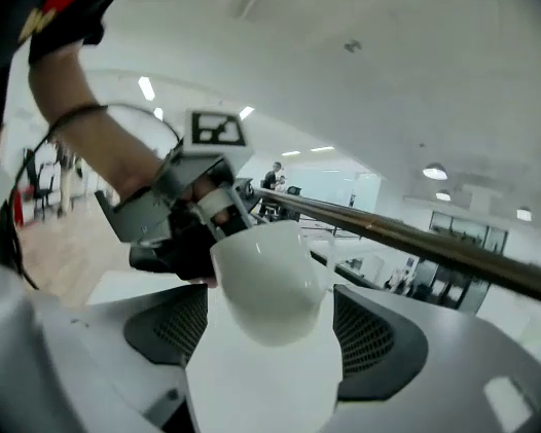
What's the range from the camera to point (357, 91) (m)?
2.09 m
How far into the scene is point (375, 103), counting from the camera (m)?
2.25 m
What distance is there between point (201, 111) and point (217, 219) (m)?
0.10 m
